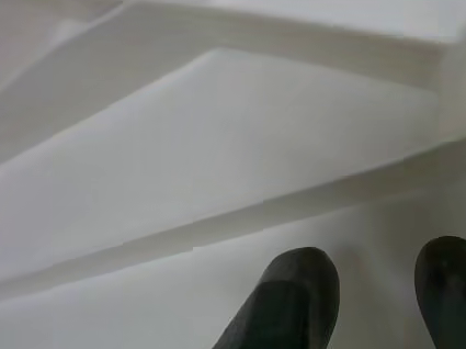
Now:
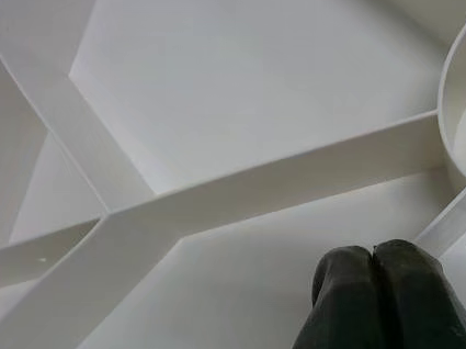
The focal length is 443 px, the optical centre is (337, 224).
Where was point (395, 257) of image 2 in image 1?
on the gripper
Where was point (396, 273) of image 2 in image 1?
on the gripper
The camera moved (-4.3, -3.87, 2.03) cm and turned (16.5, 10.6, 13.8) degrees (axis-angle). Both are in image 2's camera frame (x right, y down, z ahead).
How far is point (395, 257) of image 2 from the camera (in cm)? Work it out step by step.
In image 1: it moves with the camera, so can't triangulate
Depth ~ 8.2 cm
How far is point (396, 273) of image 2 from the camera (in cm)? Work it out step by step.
In image 1: it moves with the camera, so can't triangulate
Depth ~ 7.4 cm
